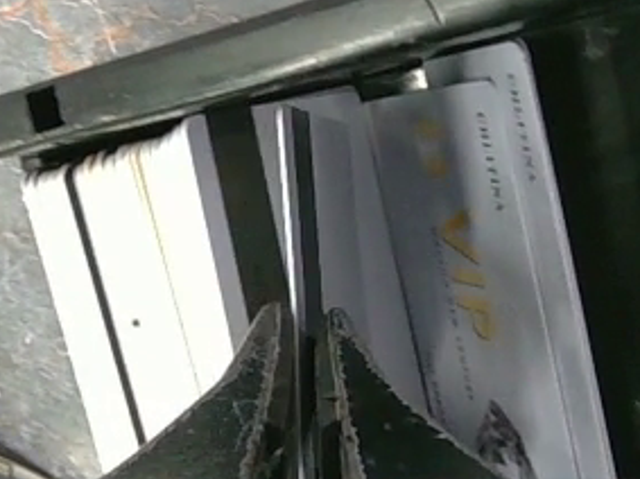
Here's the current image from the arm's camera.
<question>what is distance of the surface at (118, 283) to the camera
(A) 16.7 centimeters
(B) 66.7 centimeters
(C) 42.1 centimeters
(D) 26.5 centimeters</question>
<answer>(A) 16.7 centimeters</answer>
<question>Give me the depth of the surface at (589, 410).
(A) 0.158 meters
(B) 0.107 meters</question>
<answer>(A) 0.158 meters</answer>
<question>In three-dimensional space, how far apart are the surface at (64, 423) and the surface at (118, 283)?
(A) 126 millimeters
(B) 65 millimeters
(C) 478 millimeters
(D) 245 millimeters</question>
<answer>(A) 126 millimeters</answer>
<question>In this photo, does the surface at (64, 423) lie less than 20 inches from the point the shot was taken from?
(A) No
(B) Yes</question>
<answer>(B) Yes</answer>
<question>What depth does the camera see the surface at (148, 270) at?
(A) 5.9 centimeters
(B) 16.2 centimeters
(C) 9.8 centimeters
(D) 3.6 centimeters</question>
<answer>(B) 16.2 centimeters</answer>
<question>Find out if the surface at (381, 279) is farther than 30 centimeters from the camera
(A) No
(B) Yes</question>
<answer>(A) No</answer>
